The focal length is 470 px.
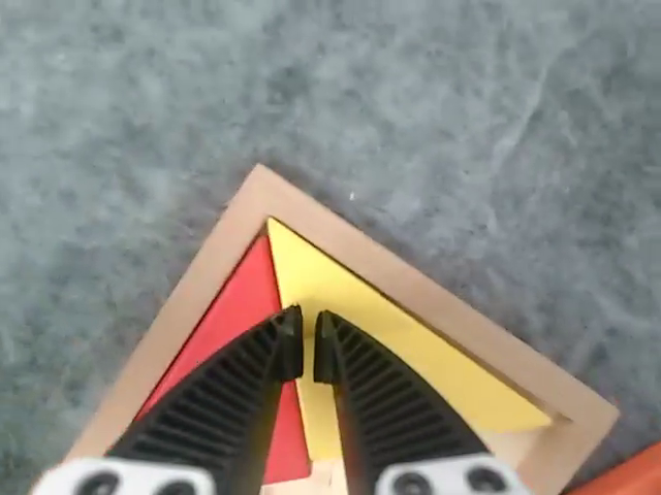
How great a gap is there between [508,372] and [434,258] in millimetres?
37

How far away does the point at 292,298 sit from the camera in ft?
0.408

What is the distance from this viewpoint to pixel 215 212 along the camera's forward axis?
0.439 feet

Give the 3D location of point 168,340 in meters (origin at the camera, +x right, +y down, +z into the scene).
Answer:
(-0.042, 0.027, 0.127)

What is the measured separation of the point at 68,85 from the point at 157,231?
1.87 inches

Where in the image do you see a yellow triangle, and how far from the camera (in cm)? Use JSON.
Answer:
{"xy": [350, 309], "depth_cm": 12.5}

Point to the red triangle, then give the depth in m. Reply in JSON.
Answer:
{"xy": [221, 330], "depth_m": 0.126}

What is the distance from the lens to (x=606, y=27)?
5.06 inches

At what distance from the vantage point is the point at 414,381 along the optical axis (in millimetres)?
97

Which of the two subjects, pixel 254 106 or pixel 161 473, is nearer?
pixel 161 473

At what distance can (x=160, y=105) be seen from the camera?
13.2 cm

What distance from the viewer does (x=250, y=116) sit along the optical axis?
13.2cm

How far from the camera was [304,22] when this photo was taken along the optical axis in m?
0.130

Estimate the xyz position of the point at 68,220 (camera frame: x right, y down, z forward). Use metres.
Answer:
(-0.074, -0.006, 0.135)

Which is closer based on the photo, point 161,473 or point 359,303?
point 161,473

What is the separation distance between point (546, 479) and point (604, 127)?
10.0 centimetres

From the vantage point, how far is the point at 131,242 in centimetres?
13.5
